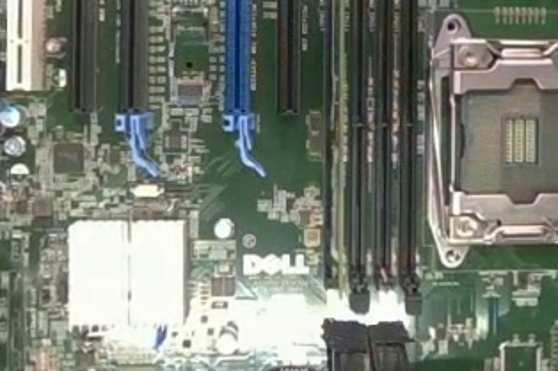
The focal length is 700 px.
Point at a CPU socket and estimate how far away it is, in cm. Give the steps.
Pixel: (521, 139)
Endpoints: (519, 39), (524, 243)
Span in the image = √((524 − 519)² + (243 − 39)²) = 204 px
Real span ≈ 8.4 cm
Distance = focal length × real span / span in the image = 700 × 8.4 / 204 = 28.8 cm
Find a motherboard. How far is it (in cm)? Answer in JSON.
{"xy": [347, 54], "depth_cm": 28.7}
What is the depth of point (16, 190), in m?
0.279
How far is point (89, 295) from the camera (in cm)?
27.2
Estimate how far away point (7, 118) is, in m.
0.272
